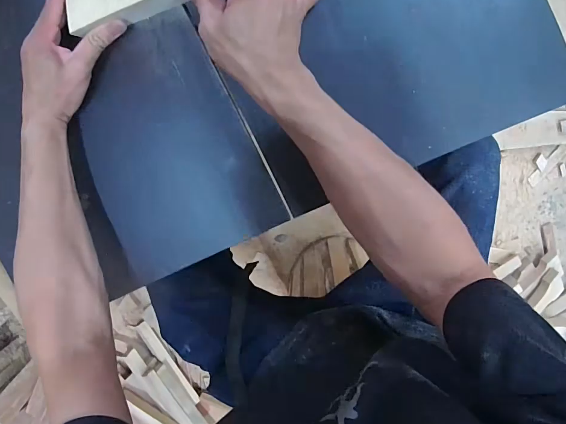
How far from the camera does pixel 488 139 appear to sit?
0.507 metres

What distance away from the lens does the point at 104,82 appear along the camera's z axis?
1.029 feet

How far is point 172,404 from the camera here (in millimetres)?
1080

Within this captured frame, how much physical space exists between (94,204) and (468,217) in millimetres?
478

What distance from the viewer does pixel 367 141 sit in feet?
0.900

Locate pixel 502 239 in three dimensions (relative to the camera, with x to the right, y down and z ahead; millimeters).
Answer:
(716, 72, 1059)

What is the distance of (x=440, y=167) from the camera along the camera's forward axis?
1.684 ft

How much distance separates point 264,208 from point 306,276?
607 millimetres

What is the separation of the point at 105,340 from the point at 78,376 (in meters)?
0.054

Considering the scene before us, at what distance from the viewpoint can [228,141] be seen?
1.068 feet

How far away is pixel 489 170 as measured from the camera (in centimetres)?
48.9

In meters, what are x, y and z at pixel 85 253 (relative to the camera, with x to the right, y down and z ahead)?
(-0.167, 0.032, 0.281)

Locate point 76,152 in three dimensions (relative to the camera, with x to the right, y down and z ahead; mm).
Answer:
(-209, -66, 333)

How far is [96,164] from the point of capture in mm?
334

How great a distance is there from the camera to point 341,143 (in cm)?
26.5
